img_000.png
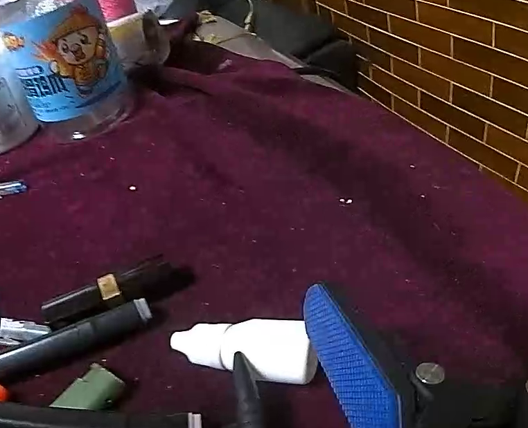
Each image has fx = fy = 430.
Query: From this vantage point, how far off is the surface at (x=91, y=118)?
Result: The camera is separated from the surface at (x=91, y=118) by 35.0 centimetres.
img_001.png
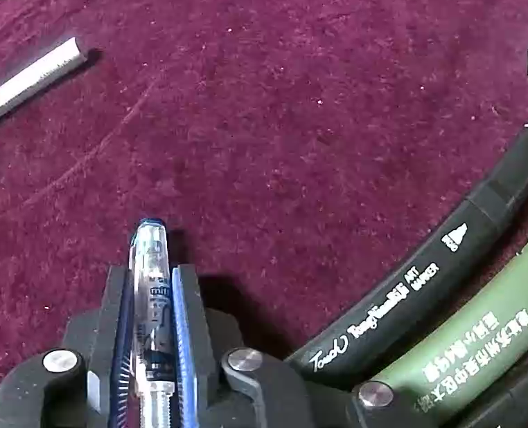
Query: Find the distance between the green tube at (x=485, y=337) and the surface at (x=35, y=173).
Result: The vector from the green tube at (x=485, y=337) to the surface at (x=35, y=173) has a length of 18.6 centimetres.
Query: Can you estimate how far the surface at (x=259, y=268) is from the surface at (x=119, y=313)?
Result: Between the surface at (x=119, y=313) and the surface at (x=259, y=268), the distance is 4.5 centimetres.
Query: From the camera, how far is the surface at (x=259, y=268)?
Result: From the lens, the surface at (x=259, y=268) is about 12.5 centimetres away.
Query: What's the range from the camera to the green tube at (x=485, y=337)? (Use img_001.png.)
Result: The camera sees the green tube at (x=485, y=337) at a depth of 8.4 centimetres.
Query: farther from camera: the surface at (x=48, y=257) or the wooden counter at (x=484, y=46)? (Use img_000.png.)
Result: Of the surface at (x=48, y=257) and the wooden counter at (x=484, y=46), the more remote from the camera is the wooden counter at (x=484, y=46).
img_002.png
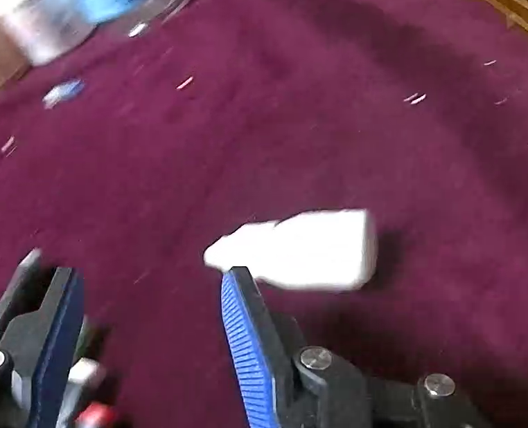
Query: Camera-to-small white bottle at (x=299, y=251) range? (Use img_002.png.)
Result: Measured from the camera, the small white bottle at (x=299, y=251) is 15.1 centimetres away.
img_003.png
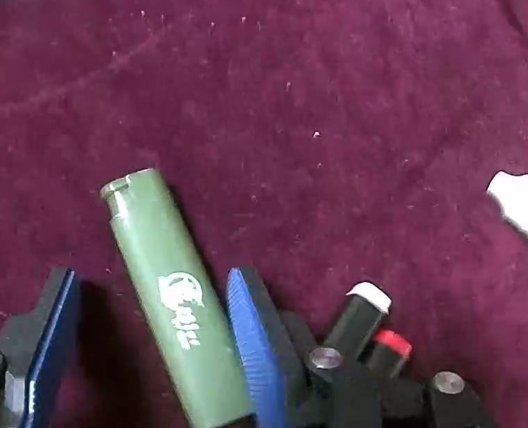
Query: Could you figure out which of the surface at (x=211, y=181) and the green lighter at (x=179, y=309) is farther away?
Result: Of the surface at (x=211, y=181) and the green lighter at (x=179, y=309), the one with the larger depth is the surface at (x=211, y=181).
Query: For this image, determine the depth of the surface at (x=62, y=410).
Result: From the look of it, the surface at (x=62, y=410) is 10.5 centimetres from the camera.
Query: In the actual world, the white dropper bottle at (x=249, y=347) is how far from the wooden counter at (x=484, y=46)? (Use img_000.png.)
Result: The estimated distance from the wooden counter at (x=484, y=46) to the white dropper bottle at (x=249, y=347) is 75.5 centimetres.
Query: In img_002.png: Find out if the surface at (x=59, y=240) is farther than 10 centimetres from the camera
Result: Yep
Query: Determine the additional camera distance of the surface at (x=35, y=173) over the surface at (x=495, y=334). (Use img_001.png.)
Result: The additional distance from the camera to the surface at (x=35, y=173), beyond the surface at (x=495, y=334), is 9.1 centimetres.
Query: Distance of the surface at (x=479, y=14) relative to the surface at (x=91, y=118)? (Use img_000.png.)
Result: The Euclidean distance from the surface at (x=91, y=118) to the surface at (x=479, y=14) measures 69.0 centimetres.
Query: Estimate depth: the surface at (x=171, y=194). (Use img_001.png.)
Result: The distance from the camera to the surface at (x=171, y=194) is 14.6 centimetres.
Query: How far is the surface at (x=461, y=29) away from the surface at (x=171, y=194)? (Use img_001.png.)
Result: The distance of the surface at (x=461, y=29) from the surface at (x=171, y=194) is about 12.6 centimetres.
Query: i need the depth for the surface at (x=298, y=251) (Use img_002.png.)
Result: In camera coordinates, the surface at (x=298, y=251) has a depth of 15.1 centimetres.
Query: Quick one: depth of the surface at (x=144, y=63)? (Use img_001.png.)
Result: The distance between the lens and the surface at (x=144, y=63) is 18.7 centimetres.
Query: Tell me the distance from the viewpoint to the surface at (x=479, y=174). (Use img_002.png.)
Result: The camera is separated from the surface at (x=479, y=174) by 16.7 centimetres.
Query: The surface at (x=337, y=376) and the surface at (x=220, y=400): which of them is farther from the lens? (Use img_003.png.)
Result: Comparing how far the surface at (x=337, y=376) and the surface at (x=220, y=400) are from the camera, the farther is the surface at (x=220, y=400).
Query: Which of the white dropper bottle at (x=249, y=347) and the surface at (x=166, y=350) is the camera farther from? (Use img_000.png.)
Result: Of the white dropper bottle at (x=249, y=347) and the surface at (x=166, y=350), the one with the larger depth is the surface at (x=166, y=350).
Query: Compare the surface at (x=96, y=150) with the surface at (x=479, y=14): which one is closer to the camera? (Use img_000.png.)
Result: Weighing the surface at (x=96, y=150) against the surface at (x=479, y=14) for camera distance, the nearer is the surface at (x=96, y=150).
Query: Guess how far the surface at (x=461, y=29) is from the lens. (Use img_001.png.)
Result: From the lens, the surface at (x=461, y=29) is about 14.0 centimetres away.
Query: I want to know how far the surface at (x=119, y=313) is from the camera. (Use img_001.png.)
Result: The picture puts the surface at (x=119, y=313) at a depth of 9.5 centimetres.
